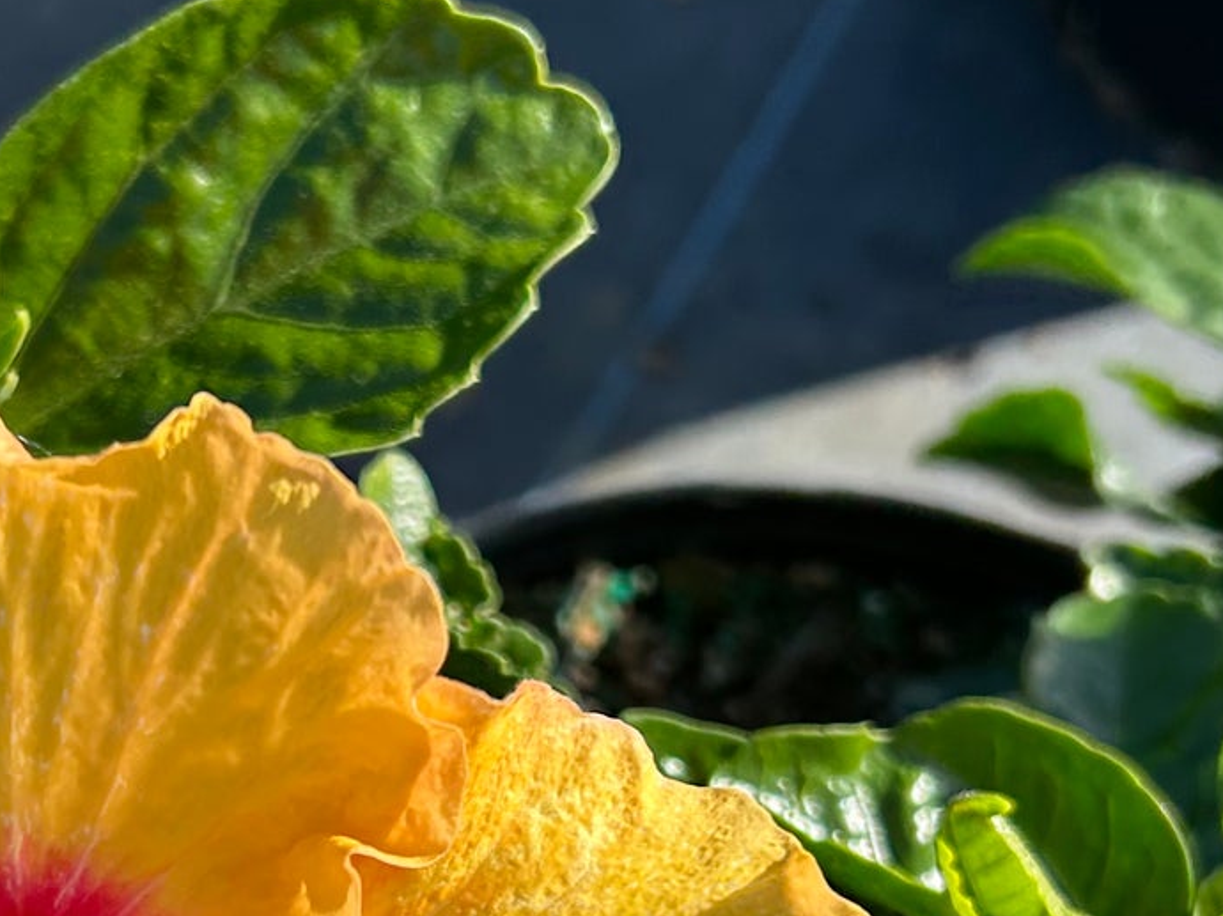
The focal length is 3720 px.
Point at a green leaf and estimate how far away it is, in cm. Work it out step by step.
Pixel: (286, 213)
Edge pixels: (6, 294), (599, 117)
Span in the image = sqrt((599 - 6)^2 + (294 - 117)^2) = 619 px
True span: about 6.7 cm
Depth = focal length * true span / span in the image = 3720 * 6.7 / 619 = 40.3 cm
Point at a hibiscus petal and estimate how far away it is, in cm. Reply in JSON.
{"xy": [91, 691], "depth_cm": 33.0}
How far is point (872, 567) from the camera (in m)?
0.61
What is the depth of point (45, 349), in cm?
40.9
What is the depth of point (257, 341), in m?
0.41
